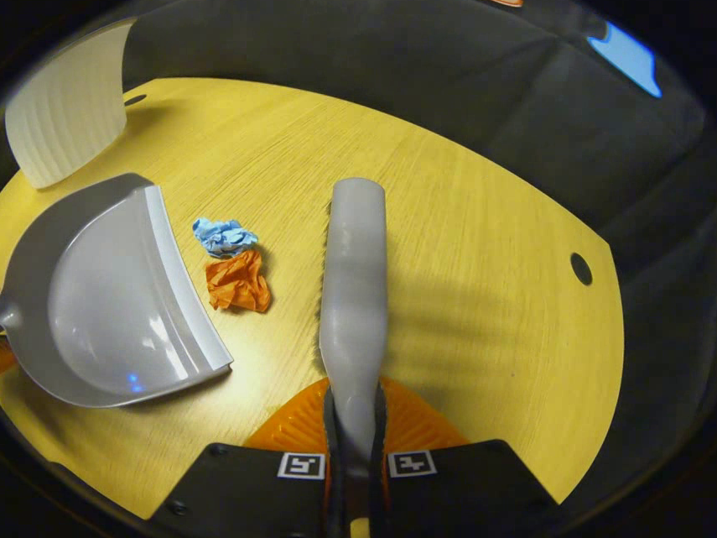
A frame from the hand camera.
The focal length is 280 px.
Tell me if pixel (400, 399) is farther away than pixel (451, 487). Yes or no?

Yes.

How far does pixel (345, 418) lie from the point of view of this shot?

That's 9.5 cm.

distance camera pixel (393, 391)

Close to 11.3 cm.

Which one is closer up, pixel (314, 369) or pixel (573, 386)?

I'd say pixel (314, 369).

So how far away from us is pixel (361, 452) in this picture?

I'd say 8.5 cm.

